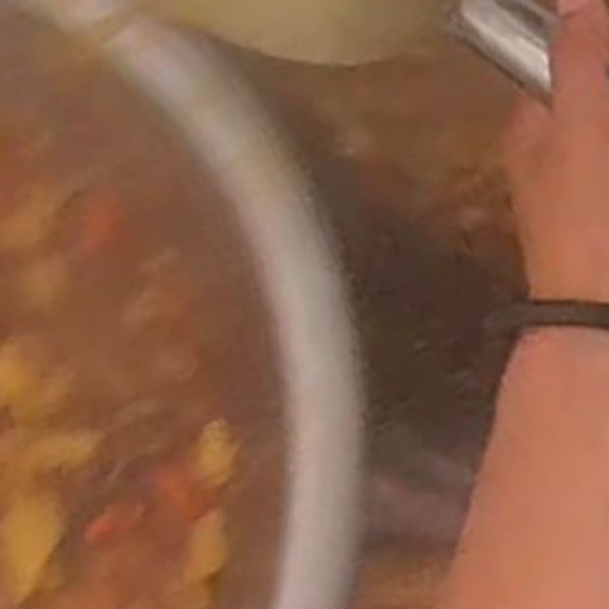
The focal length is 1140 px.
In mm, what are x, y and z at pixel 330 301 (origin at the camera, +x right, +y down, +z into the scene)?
(11, -2, 507)

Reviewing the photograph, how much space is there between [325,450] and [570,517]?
143mm

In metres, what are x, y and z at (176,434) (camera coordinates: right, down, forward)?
(-0.068, 0.068, 0.607)

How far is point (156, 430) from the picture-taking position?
0.607 m

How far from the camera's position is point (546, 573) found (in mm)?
364

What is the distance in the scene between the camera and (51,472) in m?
0.595

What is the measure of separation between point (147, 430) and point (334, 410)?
14.8 cm

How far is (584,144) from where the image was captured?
1.253 feet

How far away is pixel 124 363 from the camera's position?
2.020 feet

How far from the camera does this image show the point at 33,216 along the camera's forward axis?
643 mm

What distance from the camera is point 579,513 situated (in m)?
0.371

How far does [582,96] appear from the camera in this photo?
1.267ft

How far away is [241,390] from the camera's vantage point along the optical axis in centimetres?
61.4

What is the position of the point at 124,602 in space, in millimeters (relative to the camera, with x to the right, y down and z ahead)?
(-92, 150, 585)
